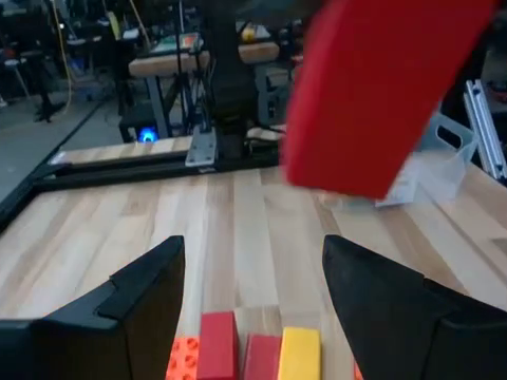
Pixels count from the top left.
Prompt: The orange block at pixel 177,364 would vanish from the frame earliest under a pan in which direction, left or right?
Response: Right.

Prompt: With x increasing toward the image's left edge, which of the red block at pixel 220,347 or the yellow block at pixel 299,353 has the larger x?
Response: The red block.

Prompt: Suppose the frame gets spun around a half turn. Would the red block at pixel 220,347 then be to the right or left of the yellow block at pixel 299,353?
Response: Right.

